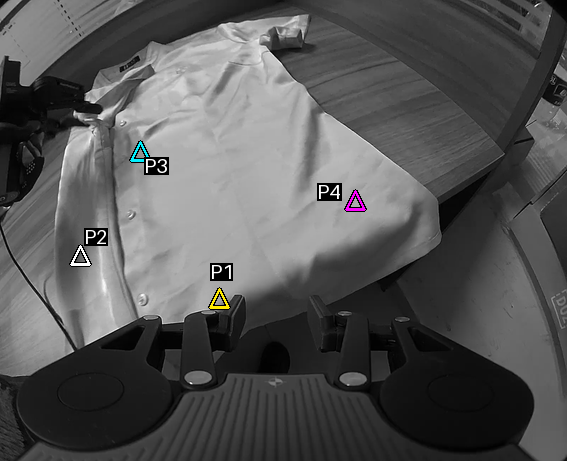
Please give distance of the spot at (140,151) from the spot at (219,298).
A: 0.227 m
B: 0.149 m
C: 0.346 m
A
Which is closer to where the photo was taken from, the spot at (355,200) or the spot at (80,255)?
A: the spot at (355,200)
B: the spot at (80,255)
A
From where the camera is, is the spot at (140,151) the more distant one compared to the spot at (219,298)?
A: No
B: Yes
B
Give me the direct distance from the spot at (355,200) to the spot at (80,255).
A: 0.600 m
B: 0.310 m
B
